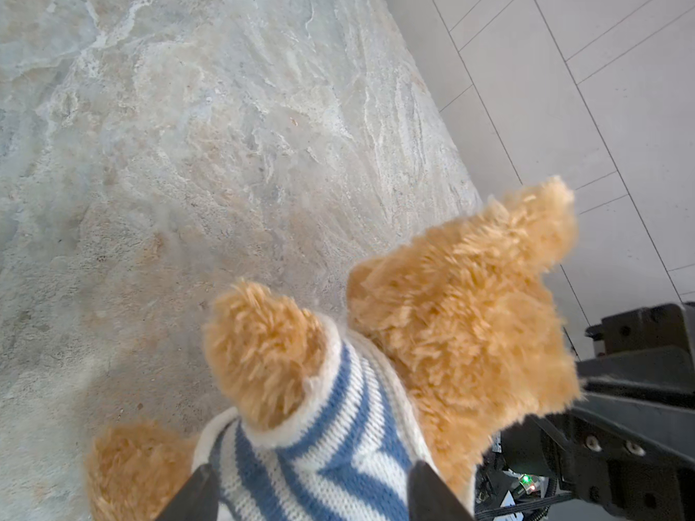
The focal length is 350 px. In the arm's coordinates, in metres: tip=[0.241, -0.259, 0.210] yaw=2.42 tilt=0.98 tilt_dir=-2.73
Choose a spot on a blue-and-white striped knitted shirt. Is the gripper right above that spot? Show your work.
Blue-and-white striped knitted shirt: pixel (313, 513)
Where the gripper would land: (157, 451)
Offset right in the picture ≈ 0.023 m
Offset up in the picture ≈ -0.013 m
Picture right, in the arm's axes = (cos(yaw), sin(yaw)) = (cos(2.42), sin(2.42)) = (-0.751, 0.661)
Picture up, in the arm's axes = (-sin(yaw), cos(yaw)) = (-0.661, -0.751)
Move = offset right · picture right + offset up · picture up = 0.023 · (-0.751, 0.661) + (-0.013) · (-0.661, -0.751) = (-0.009, 0.025) m
Target = tip + move = (0.241, -0.259) + (-0.009, 0.025) = (0.232, -0.234) m
Distance to move = √((-0.009)² + 0.025²) = 0.027 m
Lined up (within 0.02 m)? 0.027 ≥ 0.02, so no
